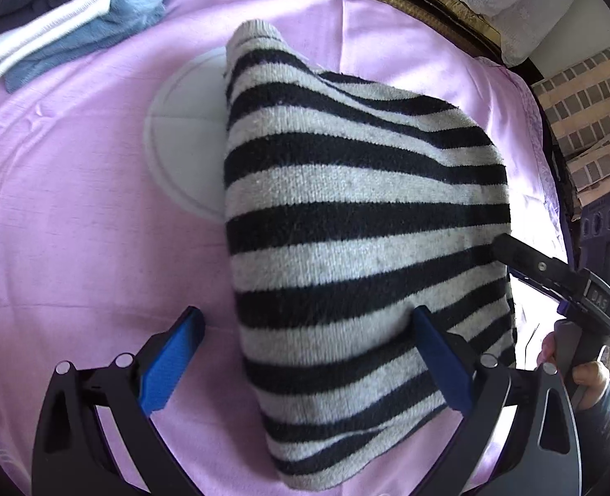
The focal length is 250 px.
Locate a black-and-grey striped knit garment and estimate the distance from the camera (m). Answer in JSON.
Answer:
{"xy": [359, 230], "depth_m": 0.097}

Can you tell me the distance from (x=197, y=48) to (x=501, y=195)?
10.08 inches

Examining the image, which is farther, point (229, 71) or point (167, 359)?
point (229, 71)

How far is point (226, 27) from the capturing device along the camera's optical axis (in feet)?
0.473

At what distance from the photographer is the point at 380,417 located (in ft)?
0.311

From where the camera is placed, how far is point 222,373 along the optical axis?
10.8cm

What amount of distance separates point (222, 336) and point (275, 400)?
4.3 cm

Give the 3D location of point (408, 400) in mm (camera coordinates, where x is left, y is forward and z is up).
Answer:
(-51, 103, -77)

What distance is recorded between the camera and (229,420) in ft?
0.327

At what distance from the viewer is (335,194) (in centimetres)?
9.4

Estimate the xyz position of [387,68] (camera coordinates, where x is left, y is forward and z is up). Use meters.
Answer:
(-0.086, 0.204, 0.185)

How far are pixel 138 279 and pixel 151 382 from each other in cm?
5.5

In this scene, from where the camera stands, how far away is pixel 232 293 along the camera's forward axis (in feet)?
0.386

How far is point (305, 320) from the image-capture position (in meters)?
0.085

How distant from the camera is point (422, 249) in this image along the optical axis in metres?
0.115

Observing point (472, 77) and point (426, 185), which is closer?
point (426, 185)

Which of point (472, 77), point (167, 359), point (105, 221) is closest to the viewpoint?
point (167, 359)

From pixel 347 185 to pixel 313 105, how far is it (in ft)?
0.128

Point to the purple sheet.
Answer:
[80,242]
